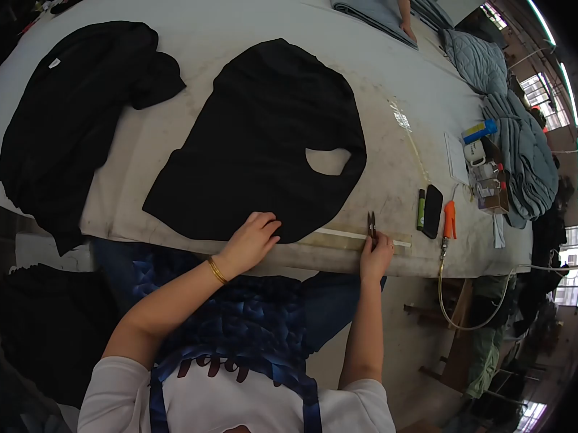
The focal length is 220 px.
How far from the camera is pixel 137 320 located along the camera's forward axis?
0.785 feet

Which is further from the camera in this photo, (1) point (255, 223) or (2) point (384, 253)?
(2) point (384, 253)

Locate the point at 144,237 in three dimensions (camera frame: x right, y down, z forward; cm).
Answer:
(-29.8, 4.3, 38.9)

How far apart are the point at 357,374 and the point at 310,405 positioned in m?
0.193

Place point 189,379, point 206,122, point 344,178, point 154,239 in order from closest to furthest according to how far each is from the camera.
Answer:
point 189,379
point 154,239
point 206,122
point 344,178

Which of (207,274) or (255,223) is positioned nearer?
(207,274)

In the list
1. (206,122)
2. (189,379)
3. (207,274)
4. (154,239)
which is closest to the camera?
(189,379)

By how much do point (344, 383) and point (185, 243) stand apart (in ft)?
1.379

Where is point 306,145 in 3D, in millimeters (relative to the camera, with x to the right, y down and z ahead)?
(43, -168, 506)

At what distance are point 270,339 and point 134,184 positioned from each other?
0.434 metres

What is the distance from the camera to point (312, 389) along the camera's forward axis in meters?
0.210

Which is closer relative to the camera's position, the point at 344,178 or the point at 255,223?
the point at 255,223

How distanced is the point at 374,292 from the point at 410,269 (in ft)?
0.725

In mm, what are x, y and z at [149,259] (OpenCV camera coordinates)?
(-331, 102, 448)

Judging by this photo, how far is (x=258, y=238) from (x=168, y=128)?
1.083ft

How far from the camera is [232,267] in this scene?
0.359m

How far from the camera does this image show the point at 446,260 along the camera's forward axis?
0.597 m

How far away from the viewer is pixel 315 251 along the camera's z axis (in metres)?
0.491

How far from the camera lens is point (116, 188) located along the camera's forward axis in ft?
1.225

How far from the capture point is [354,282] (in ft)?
1.812

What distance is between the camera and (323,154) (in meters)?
0.524

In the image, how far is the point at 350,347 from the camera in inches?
15.26

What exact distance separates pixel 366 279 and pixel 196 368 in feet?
1.210
